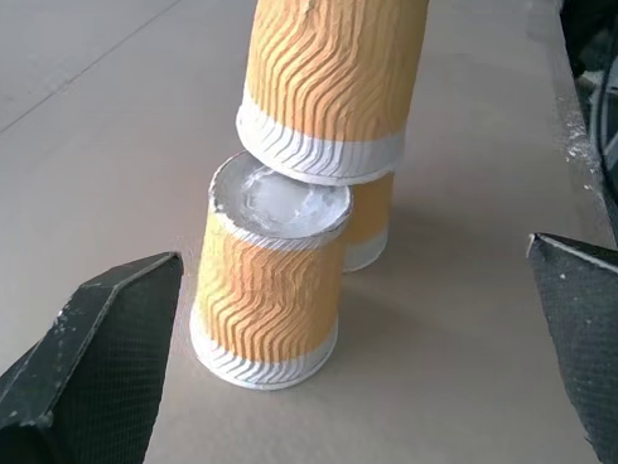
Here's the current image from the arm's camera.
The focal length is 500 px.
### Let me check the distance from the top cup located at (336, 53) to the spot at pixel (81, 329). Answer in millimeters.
Approximately 119 millimeters.

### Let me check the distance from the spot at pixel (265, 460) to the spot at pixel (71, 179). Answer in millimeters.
Approximately 195 millimeters.

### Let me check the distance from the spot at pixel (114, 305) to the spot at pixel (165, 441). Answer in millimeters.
Approximately 143 millimeters.

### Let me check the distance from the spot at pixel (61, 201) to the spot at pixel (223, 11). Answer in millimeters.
Approximately 284 millimeters.

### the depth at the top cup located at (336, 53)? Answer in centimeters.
It's 15.5 centimeters away.

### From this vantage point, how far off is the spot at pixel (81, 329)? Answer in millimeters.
Somewhere near 66 millimeters.

